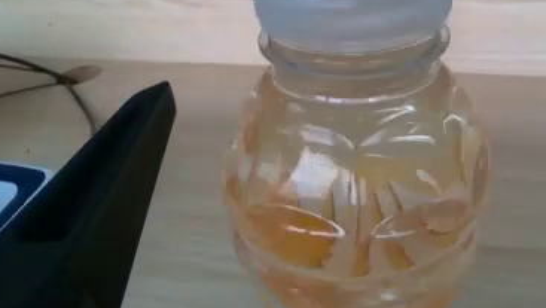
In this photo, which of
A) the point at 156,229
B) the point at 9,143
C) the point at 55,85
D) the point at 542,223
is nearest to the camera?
the point at 542,223

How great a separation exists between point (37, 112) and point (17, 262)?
1.651ft

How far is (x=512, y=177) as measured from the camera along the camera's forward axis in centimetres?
32.9

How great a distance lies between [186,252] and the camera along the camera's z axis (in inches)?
12.90

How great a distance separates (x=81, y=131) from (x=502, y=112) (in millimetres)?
388

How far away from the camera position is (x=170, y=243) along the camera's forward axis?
0.338 metres

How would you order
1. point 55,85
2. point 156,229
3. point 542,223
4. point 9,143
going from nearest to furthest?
point 542,223 < point 156,229 < point 9,143 < point 55,85

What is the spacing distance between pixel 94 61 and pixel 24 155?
17.3 centimetres

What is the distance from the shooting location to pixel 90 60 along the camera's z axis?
1.965 feet

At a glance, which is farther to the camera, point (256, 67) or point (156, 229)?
point (256, 67)

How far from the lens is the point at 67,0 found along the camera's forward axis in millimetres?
558

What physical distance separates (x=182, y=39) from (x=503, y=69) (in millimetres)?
336

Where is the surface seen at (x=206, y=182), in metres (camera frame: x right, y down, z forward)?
(-0.050, 0.021, 0.383)

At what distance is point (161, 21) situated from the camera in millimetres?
536

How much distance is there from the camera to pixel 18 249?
0.076 meters

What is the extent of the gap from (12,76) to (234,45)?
0.272m

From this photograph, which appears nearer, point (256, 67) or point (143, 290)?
point (143, 290)

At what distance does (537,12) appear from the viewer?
0.373 metres

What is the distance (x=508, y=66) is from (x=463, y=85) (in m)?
0.044

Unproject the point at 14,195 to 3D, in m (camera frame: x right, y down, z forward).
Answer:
(-0.146, 0.023, 0.296)

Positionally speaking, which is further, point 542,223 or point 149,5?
point 149,5

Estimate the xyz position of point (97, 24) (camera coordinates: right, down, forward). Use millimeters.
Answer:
(-197, -148, 565)

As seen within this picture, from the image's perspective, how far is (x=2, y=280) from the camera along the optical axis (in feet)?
0.230
